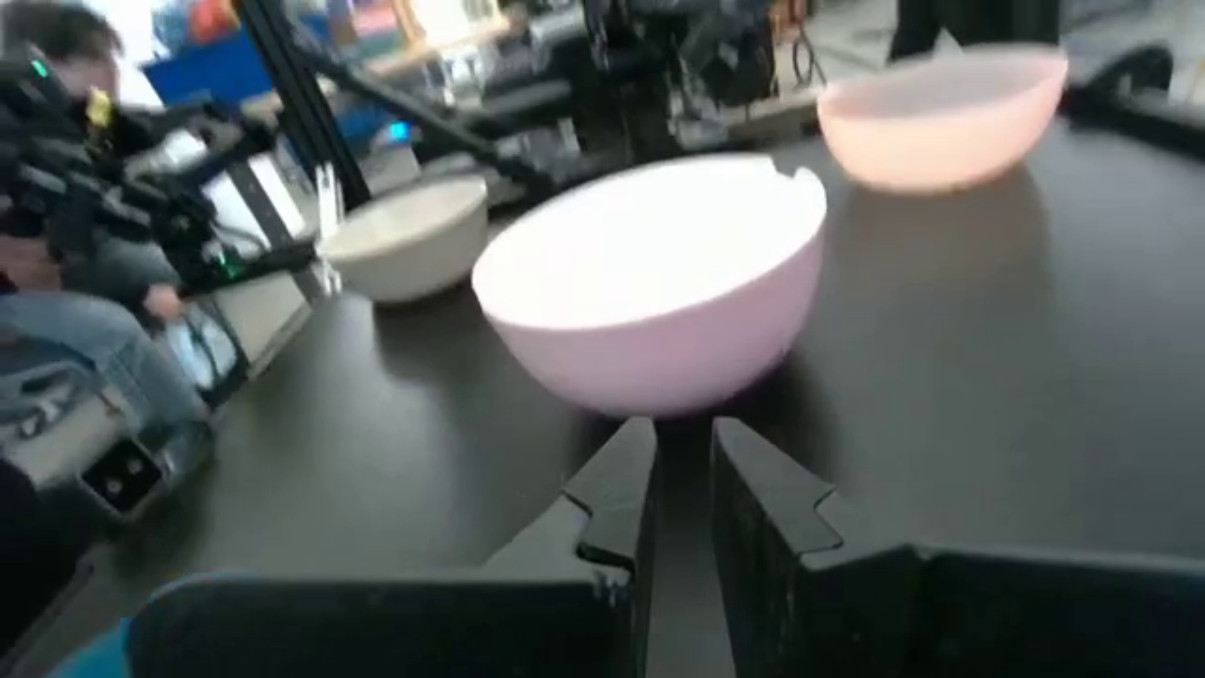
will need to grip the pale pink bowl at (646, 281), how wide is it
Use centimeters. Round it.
16 cm.
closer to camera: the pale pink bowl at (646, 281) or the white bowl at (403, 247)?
The pale pink bowl.
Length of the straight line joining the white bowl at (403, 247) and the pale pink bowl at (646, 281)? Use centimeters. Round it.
26 cm.
